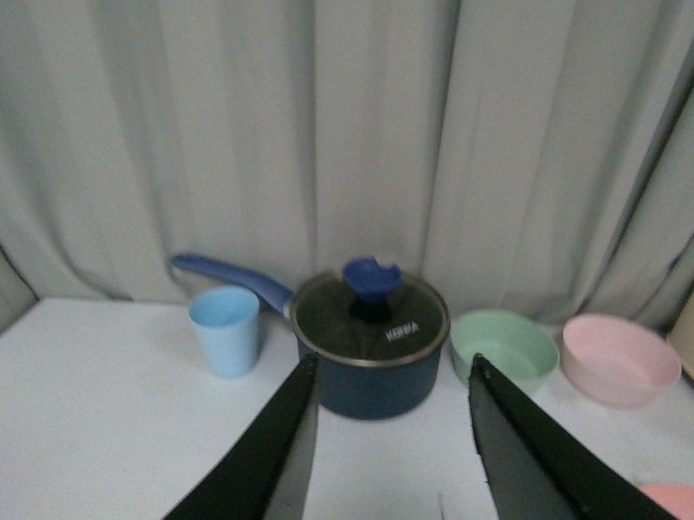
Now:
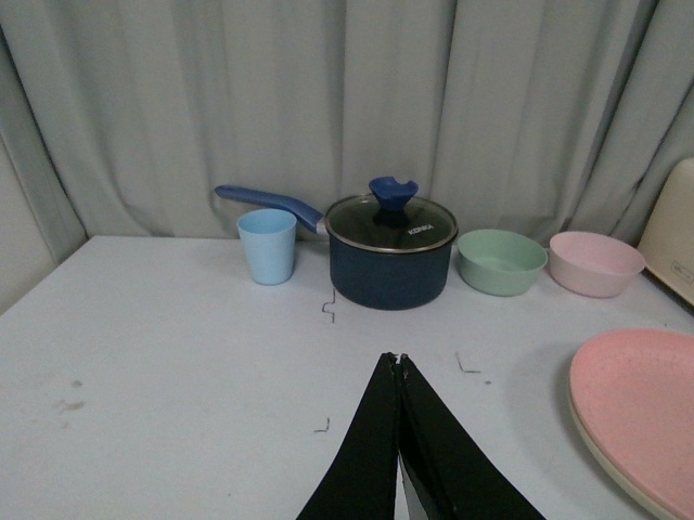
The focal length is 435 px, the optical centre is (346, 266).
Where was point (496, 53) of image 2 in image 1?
[501, 118]
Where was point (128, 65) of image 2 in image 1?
[59, 123]
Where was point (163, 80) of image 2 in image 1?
[100, 141]
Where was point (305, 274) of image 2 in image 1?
[272, 361]
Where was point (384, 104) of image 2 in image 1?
[363, 173]
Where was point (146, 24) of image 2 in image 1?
[75, 78]
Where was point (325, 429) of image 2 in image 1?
out of view
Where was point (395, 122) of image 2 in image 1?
[377, 193]
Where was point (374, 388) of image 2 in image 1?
on the gripper
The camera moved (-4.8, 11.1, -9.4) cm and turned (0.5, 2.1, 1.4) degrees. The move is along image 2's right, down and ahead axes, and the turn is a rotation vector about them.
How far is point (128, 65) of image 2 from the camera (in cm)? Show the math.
Same point in image 1: (59, 123)
Lens distortion: small
Without the rotation = (59, 123) rotated by (-0.5, -2.1, -1.4) degrees = (33, 131)
Parallax in x = 33 − 128 = -95 px
Pixels from centre = 33 − 346 = -313 px
Depth = (focal length × move right − pixels from centre × move ahead) / parallax = (435 × (-4.8) − (-313) × (-9.4)) / (-95) = (-2088 − 2942.2) / (-95) = -5030.2 / (-95) = 52.9 cm
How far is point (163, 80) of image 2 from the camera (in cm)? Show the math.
Same point in image 1: (100, 141)
Lens distortion: small
Without the rotation = (100, 141) rotated by (-0.5, -2.1, -1.4) degrees = (76, 149)
Parallax in x = 76 − 163 = -87 px
Pixels from centre = 76 − 346 = -270 px
Depth = (focal length × move right − pixels from centre × move ahead) / parallax = (435 × (-4.8) − (-270) × (-9.4)) / (-87) = (-2088 − 2538) / (-87) = -4626 / (-87) = 53.2 cm
